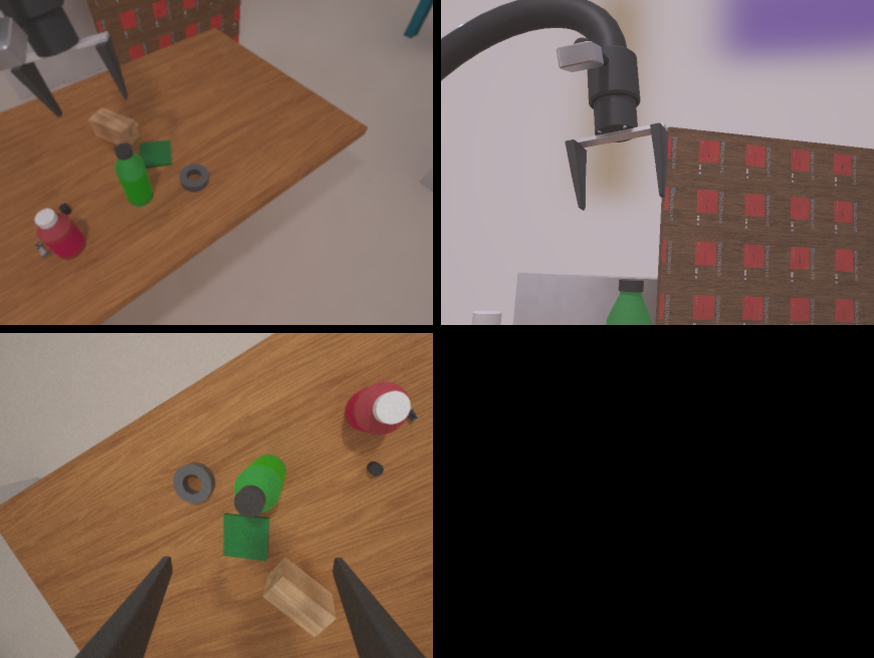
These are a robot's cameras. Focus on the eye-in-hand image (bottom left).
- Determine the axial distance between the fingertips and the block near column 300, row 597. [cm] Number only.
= 15.3
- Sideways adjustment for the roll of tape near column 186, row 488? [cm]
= left by 10.9
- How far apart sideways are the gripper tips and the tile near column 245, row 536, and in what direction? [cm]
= left by 1.4
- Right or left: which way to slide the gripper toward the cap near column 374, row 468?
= right
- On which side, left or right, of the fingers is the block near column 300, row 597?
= right
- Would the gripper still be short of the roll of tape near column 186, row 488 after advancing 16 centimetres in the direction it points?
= Yes
